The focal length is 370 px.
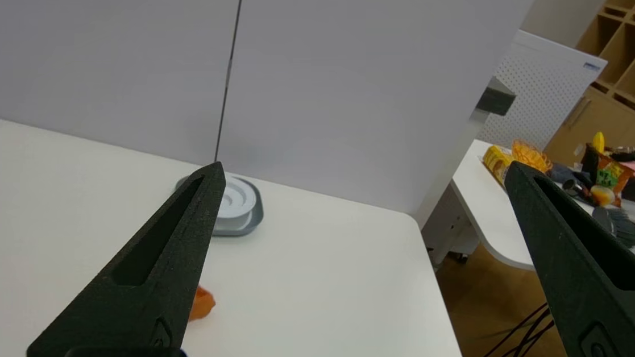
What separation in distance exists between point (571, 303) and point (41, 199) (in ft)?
2.008

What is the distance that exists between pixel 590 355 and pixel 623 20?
3.191 meters

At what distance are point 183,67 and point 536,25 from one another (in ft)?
9.491

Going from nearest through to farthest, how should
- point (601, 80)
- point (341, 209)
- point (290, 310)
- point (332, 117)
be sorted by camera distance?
point (290, 310) < point (332, 117) < point (341, 209) < point (601, 80)

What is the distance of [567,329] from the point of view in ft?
0.263

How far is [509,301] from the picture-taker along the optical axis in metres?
1.740

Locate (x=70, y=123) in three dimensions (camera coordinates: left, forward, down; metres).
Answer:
(0.412, 0.633, -0.092)

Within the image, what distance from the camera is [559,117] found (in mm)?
1392

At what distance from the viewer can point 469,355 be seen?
1417 mm

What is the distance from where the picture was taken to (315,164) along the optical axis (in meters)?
0.676

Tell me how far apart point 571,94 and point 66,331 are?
1643 mm

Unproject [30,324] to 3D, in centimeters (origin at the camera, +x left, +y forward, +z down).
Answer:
(29.0, 37.8, 14.8)

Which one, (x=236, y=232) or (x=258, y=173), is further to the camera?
(x=258, y=173)

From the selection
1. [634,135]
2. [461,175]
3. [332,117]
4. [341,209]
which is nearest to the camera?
[332,117]

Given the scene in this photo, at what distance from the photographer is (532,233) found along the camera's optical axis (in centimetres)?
9.7

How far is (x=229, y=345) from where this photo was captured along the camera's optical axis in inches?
16.36

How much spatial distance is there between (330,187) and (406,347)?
0.322 m

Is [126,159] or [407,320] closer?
[407,320]

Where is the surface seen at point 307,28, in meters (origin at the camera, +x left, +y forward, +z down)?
(0.014, 0.542, -0.218)

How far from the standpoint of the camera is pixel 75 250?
0.460m

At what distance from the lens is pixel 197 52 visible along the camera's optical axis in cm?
56.4

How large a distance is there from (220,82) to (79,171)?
0.835 ft

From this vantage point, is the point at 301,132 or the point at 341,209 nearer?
the point at 301,132
